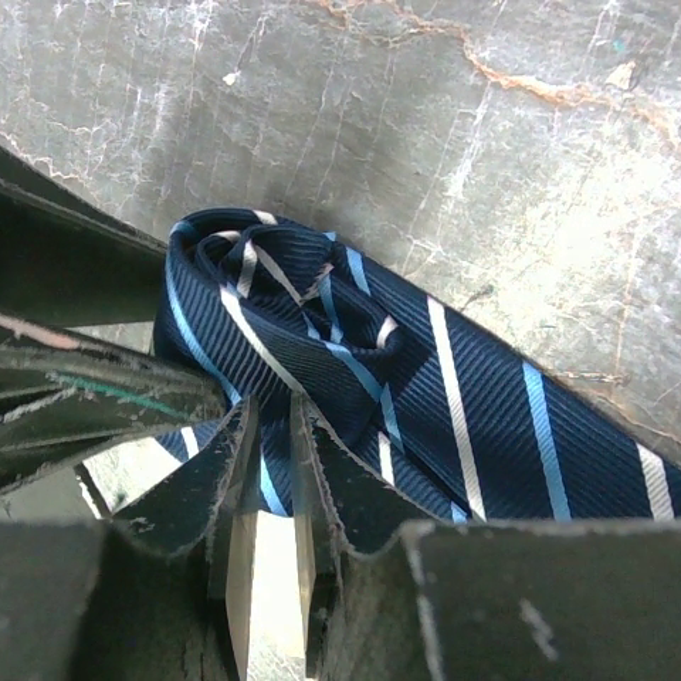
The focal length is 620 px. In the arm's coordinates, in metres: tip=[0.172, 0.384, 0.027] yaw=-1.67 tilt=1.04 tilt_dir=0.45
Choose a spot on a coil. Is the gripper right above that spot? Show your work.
Coil: at (264, 304)
Spot straight below the gripper: (274, 411)
Offset right in the picture ≈ -0.003 m
Offset up in the picture ≈ 0.026 m
Picture right, in the arm's axes = (cos(yaw), sin(yaw)) = (cos(-1.67), sin(-1.67)) = (-0.099, -0.995)
Picture up, in the arm's axes = (-sin(yaw), cos(yaw)) = (0.995, -0.099)
Move = offset right * picture right + offset up * picture up = -0.003 * (-0.099, -0.995) + 0.026 * (0.995, -0.099) = (0.026, 0.000) m
Goal = tip + move = (0.172, 0.384) + (0.026, 0.000) = (0.198, 0.384) m
Length of the move = sqrt(0.026^2 + 0.000^2) = 0.026 m
Lined up (within 0.02 m)? 0.026 >= 0.02, so no
